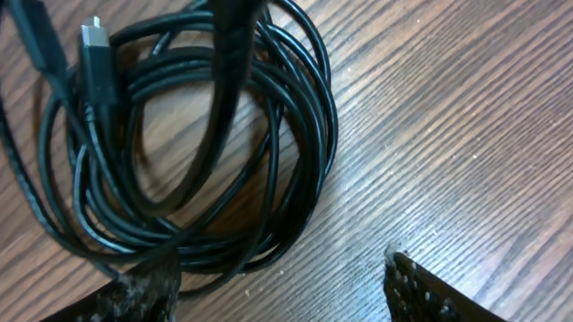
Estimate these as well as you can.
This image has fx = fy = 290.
How much farther off is the surface at <91, 204> than the spot @ <92, 38> (cm)? Leave out the unit.
2.8
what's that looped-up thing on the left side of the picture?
it's a bundled-up black cable.
Please tell me the depth of the coil @ <295, 116> as seen from the camera. Report lengths in cm. Leave out the unit.
13.0
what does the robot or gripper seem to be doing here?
handling a coiled cable
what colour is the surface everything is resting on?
it's brown with darker streaks of wood grain.
What's the depth to the surface at <141, 303> (cm)? Leave out the unit.
7.2
